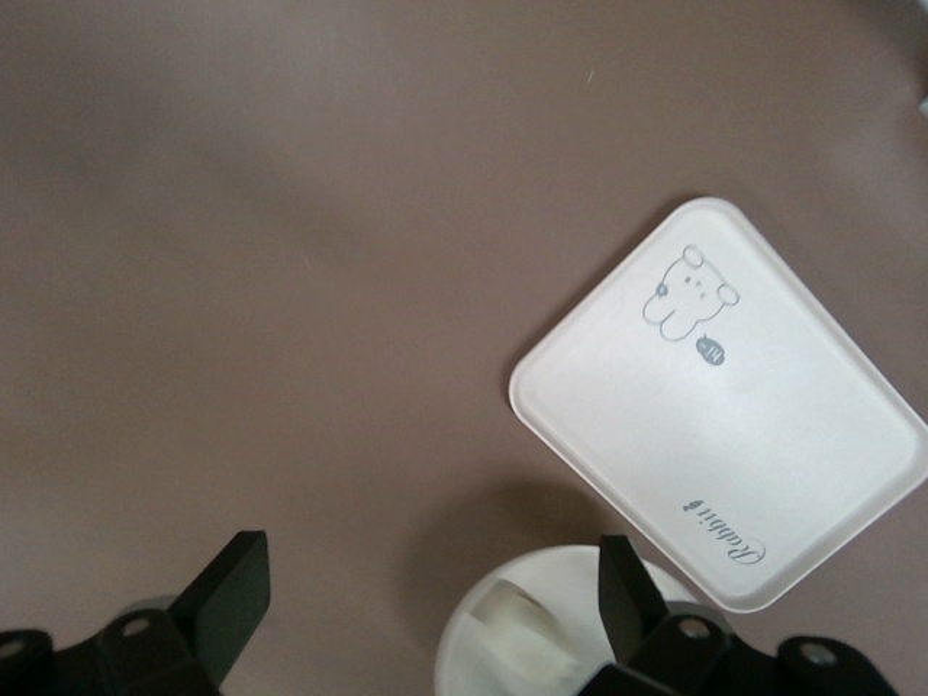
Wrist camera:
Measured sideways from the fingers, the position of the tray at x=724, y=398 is 212 mm right.
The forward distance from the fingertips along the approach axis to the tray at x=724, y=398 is 280 mm.
